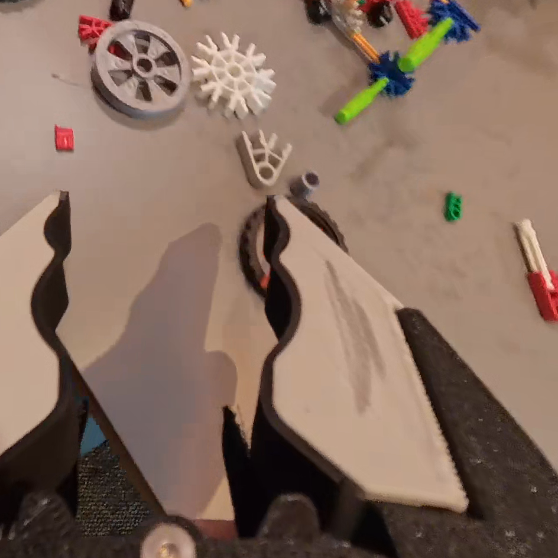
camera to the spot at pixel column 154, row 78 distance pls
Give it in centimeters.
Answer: around 18.0 centimeters
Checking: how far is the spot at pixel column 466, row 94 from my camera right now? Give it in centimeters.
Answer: around 27.4 centimeters
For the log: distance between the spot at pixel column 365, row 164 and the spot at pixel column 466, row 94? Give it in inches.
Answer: around 3.4 inches
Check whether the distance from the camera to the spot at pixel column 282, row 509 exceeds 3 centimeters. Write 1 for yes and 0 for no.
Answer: 1
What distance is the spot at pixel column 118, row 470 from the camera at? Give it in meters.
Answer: around 0.817 meters
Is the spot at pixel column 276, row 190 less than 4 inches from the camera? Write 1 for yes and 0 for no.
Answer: 0
